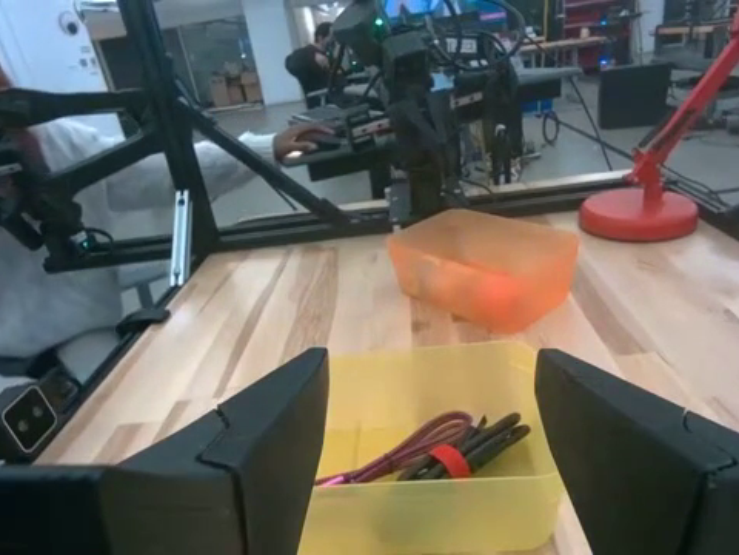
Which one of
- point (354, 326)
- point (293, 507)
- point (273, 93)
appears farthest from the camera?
point (273, 93)

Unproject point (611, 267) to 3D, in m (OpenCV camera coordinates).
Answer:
(0.286, -0.012, 0.577)

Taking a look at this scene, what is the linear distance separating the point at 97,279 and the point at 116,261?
41 mm

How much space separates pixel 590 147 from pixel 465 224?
11.726 ft

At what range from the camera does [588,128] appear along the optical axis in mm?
4122

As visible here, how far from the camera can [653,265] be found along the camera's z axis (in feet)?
1.85

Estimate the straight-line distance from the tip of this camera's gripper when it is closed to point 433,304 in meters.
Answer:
0.45

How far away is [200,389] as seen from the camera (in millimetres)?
482

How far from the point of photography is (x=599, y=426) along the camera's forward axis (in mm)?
78

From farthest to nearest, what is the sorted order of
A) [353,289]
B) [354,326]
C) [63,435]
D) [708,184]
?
[708,184] → [353,289] → [354,326] → [63,435]

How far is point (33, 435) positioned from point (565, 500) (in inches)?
16.57

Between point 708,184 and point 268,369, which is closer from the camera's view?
point 268,369

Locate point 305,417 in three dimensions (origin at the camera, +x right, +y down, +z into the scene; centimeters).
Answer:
(-1.1, 2.4, 8.6)

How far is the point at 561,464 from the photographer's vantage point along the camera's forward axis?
92mm

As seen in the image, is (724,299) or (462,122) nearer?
(724,299)

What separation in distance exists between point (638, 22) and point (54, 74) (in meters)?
4.51

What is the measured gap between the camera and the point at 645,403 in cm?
7.6

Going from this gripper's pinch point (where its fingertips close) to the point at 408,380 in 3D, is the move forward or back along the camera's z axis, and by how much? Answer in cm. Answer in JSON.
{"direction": "forward", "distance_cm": 26.6}

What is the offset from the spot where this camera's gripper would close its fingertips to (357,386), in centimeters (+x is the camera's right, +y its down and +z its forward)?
(-2.3, 6.4, 27.1)

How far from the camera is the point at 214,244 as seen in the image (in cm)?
81.8

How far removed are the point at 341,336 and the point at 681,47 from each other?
16.290ft

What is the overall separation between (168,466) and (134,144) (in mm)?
883

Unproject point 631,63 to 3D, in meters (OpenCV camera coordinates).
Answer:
(2.266, -1.842, 4.200)

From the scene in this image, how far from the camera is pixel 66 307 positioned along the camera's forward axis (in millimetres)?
785

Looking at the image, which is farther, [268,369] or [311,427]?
[268,369]

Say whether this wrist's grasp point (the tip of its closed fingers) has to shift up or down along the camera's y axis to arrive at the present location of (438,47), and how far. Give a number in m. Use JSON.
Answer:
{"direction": "up", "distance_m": 0.301}

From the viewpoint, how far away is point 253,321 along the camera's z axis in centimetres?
58.8
